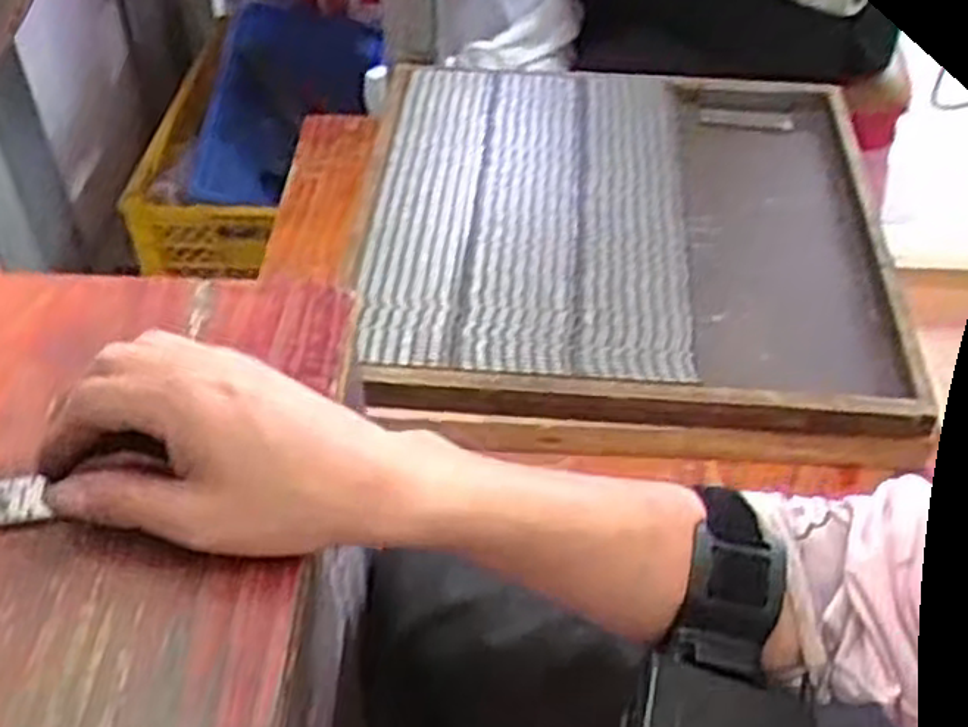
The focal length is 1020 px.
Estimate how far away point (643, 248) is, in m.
0.76
